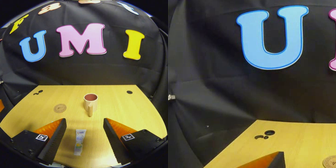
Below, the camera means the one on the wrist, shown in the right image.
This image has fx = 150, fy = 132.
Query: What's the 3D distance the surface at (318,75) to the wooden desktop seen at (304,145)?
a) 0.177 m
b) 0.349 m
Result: b) 0.349 m
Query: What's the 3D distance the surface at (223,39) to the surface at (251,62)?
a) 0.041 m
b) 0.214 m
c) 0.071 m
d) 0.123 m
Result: b) 0.214 m
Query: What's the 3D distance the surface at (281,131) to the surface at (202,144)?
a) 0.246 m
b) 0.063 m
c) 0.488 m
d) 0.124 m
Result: c) 0.488 m
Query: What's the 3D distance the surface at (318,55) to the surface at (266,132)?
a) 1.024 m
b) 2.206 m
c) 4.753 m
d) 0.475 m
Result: d) 0.475 m
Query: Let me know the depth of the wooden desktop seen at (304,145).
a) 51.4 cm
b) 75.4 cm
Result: a) 51.4 cm
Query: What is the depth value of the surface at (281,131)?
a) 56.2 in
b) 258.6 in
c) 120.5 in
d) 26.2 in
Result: d) 26.2 in
